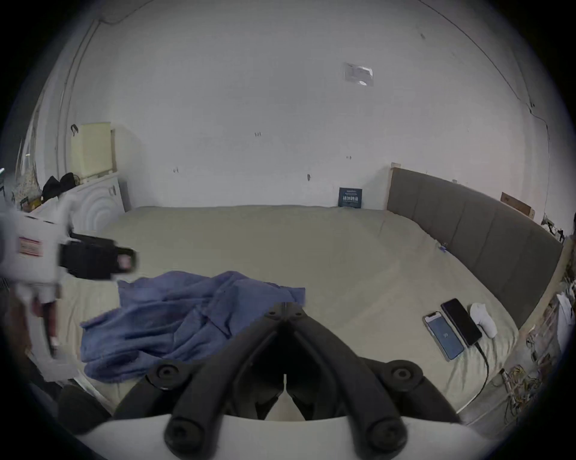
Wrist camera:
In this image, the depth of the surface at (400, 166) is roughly 98.4 cm.
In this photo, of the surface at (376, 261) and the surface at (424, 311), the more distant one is the surface at (376, 261).
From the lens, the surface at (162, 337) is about 22.9 cm away.
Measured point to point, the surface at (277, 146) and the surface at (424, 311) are 110.5 cm apart.
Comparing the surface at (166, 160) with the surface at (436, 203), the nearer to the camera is the surface at (436, 203).
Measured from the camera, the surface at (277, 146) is 100.9 cm away.
